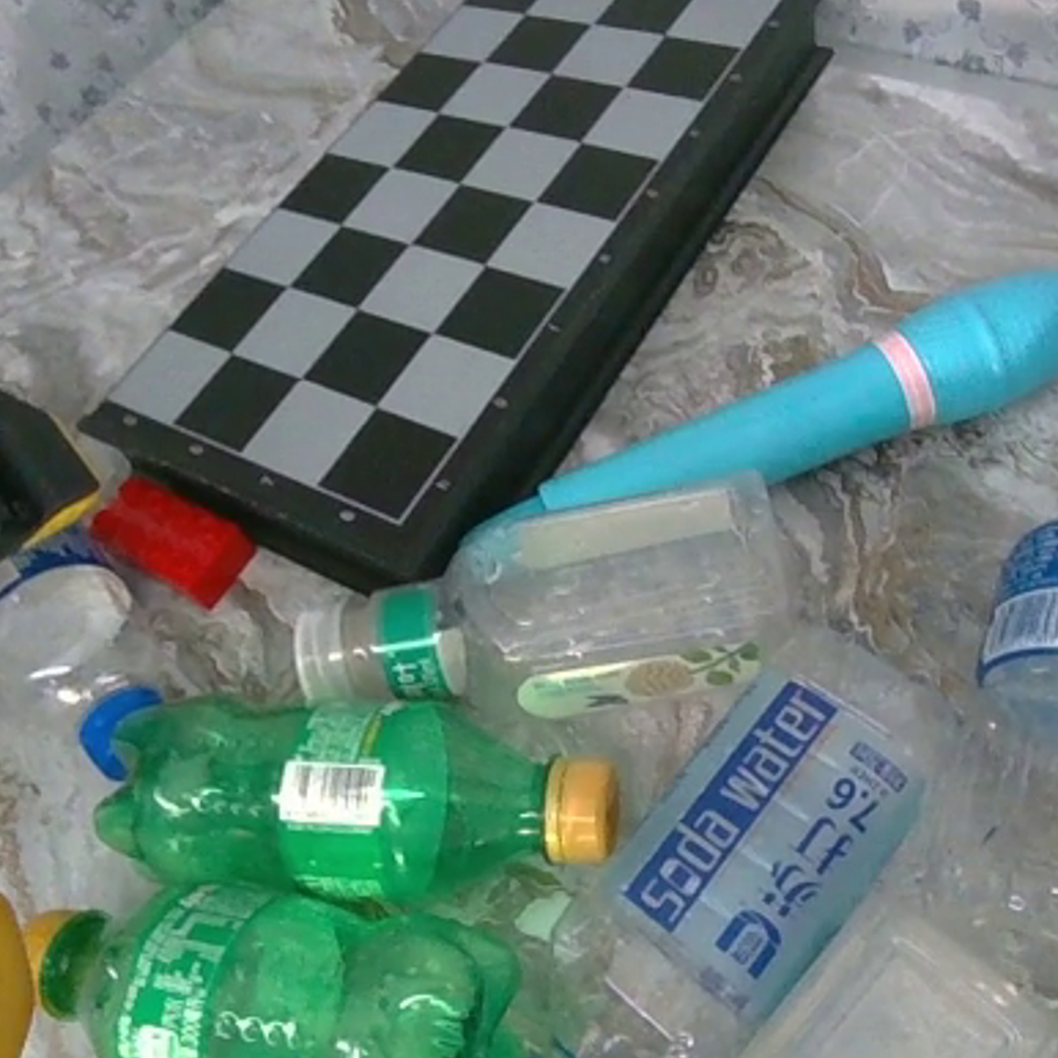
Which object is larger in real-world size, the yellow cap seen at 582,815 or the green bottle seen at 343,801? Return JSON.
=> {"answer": "green bottle"}
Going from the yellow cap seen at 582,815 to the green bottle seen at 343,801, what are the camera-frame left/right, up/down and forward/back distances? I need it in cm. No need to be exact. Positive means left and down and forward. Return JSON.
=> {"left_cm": 7, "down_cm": 0, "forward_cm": 0}
